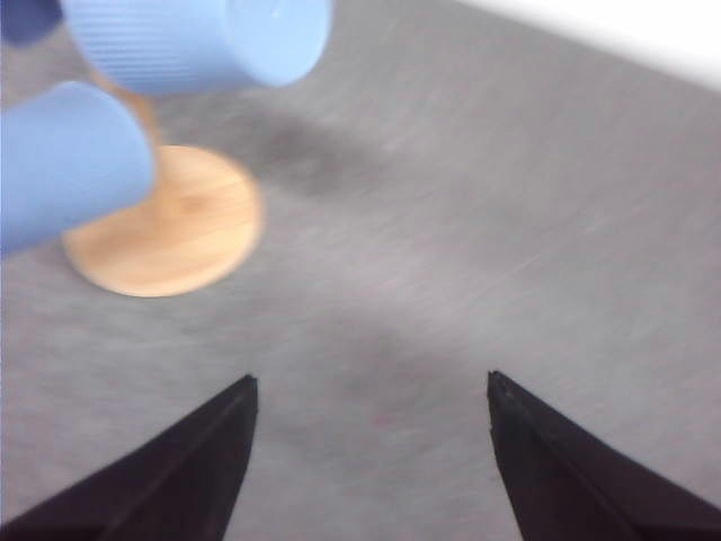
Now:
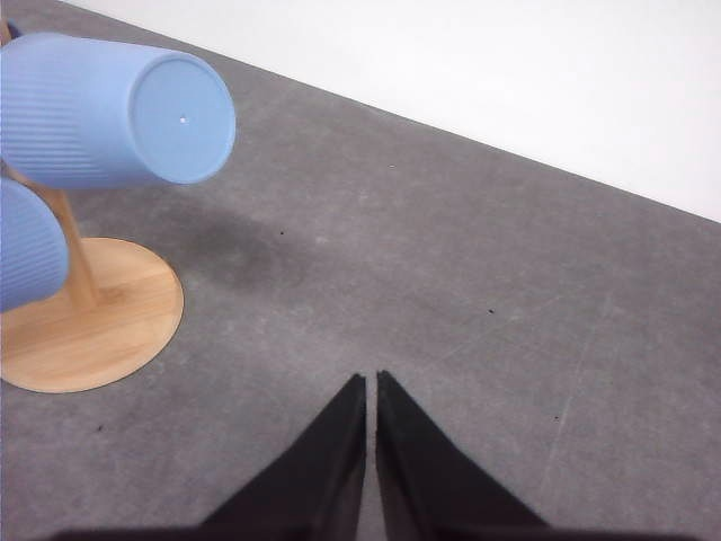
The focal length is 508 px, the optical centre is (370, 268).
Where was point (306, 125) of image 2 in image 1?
[369, 17]
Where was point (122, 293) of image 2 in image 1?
[201, 202]
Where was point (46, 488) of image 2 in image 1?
[147, 383]
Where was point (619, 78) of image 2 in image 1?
out of view
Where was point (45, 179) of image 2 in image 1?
[133, 85]
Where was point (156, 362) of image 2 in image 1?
[235, 269]
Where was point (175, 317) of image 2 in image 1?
[253, 225]
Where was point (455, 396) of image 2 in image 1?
[528, 307]
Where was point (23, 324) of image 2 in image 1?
[109, 230]
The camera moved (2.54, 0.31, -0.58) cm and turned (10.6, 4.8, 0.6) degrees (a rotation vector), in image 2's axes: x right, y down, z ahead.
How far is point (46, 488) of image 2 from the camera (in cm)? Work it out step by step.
In image 1: (147, 383)
Lens distortion: small
With the camera's turn undone = (147, 383) rotated by (-10.6, -4.8, -0.6) degrees = (79, 498)
Disparity in x = 79 - 46 = 33 px
Pixels from centre = 79 - 370 = -291 px
Depth = (focal length · move right - pixels from centre · move ahead) / disparity = (508 · 2.54 - (-291) · (-0.58)) / 33 = (1290.32 - 168.78) / 33 = 1121.54 / 33 = 34.0 cm
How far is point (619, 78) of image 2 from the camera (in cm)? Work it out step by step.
In image 1: out of view, so can't triangulate
Depth by eye ≈ 58.9 cm
